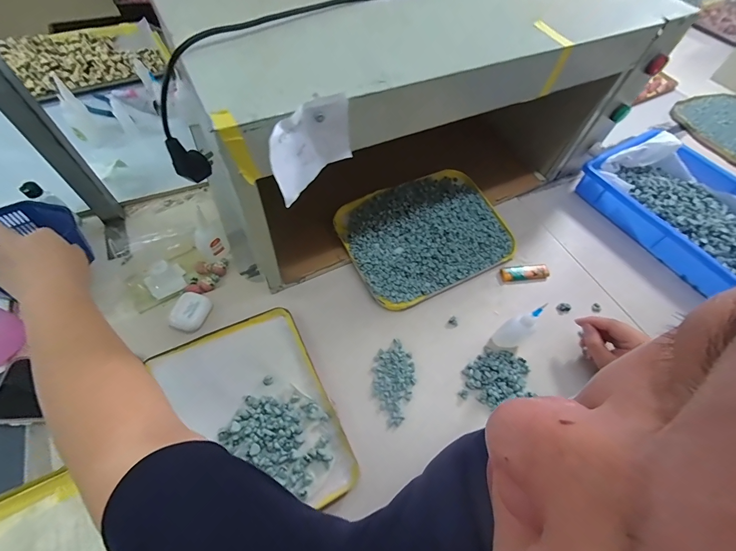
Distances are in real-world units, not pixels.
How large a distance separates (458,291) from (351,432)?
0.854ft

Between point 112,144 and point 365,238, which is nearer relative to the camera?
point 365,238

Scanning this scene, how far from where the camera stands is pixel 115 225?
562 mm

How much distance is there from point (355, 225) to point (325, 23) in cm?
26.8

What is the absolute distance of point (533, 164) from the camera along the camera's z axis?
673 millimetres

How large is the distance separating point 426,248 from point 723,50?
1485 mm

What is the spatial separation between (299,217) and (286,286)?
11.0cm

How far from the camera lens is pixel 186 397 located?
0.408m

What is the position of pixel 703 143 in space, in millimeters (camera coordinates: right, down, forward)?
(813, -319, 809)

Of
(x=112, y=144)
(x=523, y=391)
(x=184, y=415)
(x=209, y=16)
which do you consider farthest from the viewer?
(x=112, y=144)

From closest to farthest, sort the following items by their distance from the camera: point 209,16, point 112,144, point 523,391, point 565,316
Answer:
point 209,16 → point 523,391 → point 565,316 → point 112,144

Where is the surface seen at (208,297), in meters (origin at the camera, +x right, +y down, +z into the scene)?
(-0.233, 0.033, 0.489)

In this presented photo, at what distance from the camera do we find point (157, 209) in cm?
58.9

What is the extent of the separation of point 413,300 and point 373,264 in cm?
8.2

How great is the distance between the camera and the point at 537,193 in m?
0.669

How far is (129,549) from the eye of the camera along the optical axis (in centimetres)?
21.9

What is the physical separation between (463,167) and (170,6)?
0.533m

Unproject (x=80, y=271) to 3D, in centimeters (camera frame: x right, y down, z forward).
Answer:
(-32.6, -0.5, 37.9)

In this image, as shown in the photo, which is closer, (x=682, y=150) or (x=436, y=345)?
(x=436, y=345)

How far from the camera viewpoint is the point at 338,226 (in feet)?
1.821

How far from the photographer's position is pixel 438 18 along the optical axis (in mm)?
407

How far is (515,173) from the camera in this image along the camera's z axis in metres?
0.689

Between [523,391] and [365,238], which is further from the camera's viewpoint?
[365,238]
